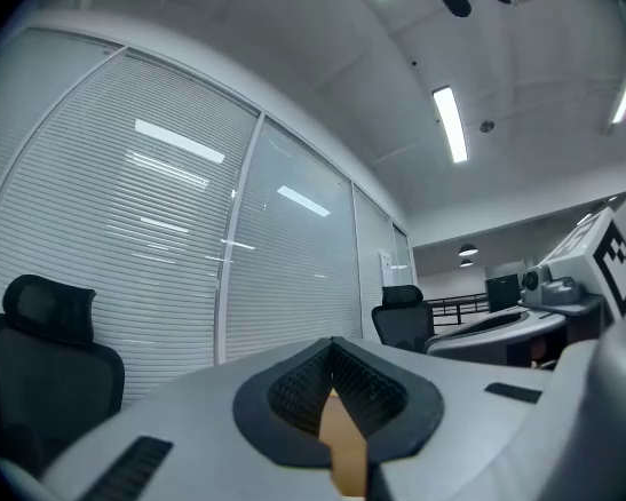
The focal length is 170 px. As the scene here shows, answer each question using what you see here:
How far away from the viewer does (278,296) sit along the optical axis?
879 millimetres

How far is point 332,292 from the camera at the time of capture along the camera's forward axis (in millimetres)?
1173

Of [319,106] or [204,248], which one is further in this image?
[319,106]

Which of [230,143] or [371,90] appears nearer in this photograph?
[230,143]

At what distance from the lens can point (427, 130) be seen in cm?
207.4

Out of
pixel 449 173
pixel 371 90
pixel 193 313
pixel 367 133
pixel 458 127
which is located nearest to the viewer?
pixel 193 313

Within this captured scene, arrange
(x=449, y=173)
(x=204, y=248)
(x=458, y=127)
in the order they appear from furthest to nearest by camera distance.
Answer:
(x=449, y=173) > (x=458, y=127) > (x=204, y=248)

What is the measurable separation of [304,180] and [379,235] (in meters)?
1.203

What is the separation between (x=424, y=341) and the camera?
101.9cm

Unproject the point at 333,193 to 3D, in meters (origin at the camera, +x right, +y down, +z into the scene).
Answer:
(0.176, -0.496, 1.453)

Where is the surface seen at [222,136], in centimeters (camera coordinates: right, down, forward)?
(-51.0, -62.6, 80.3)

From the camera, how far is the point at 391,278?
199.1cm

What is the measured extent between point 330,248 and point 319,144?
39.76 inches

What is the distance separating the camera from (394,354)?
0.079 meters

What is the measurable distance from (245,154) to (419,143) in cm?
289.1

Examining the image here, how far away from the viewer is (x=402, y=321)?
1.097 metres

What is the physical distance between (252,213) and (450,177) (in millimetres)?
3864

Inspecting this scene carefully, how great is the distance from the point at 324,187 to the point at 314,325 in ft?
3.467

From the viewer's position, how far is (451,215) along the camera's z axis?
8.699 ft

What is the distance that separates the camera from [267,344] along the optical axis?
0.769 metres

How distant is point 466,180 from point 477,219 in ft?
2.850

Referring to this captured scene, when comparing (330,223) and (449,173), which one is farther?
(449,173)

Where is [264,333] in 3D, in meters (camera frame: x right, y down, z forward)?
(-0.235, 0.399, 0.778)
